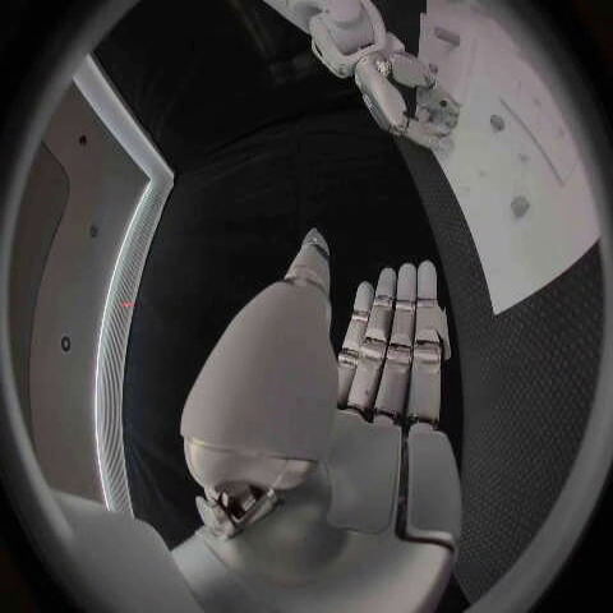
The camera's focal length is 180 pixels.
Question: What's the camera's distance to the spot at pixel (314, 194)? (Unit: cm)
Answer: approximately 80.3 cm

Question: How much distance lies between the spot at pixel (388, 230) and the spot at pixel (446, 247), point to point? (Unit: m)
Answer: approximately 0.448 m

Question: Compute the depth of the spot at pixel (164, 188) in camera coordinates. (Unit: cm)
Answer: approximately 122.6 cm

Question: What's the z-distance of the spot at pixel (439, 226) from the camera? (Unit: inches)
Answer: approximately 10.5 in

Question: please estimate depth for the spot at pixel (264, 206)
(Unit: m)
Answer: approximately 0.860 m

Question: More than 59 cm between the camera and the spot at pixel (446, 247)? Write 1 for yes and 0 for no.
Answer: 0

